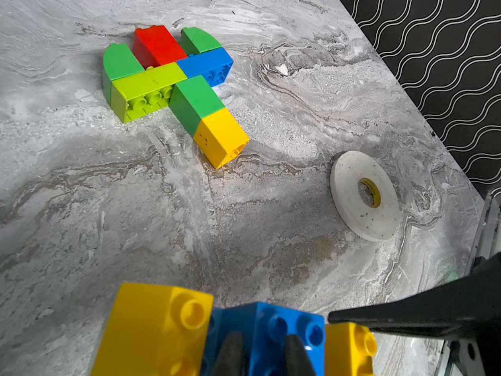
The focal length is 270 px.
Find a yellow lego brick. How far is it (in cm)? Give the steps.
Pixel: (153, 341)
Endpoints: (104, 331), (203, 350)
Apparent size = sqrt((203 - 104)^2 + (350 - 331)^2) = 101 px
Real size ≈ 3.6 cm
Depth = focal length * real size / apparent size = 270 * 3.6 / 101 = 9.6 cm
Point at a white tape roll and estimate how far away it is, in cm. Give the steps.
Pixel: (373, 220)
Endpoints: (344, 153), (384, 239)
Apparent size = sqrt((384 - 344)^2 + (239 - 153)^2) = 95 px
Real size ≈ 11.9 cm
Depth = focal length * real size / apparent size = 270 * 11.9 / 95 = 33.8 cm
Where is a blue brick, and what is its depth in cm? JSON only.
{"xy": [266, 323], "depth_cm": 9.6}
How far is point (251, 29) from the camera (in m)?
0.383
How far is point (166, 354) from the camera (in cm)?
8.9
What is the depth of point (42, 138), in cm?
20.6
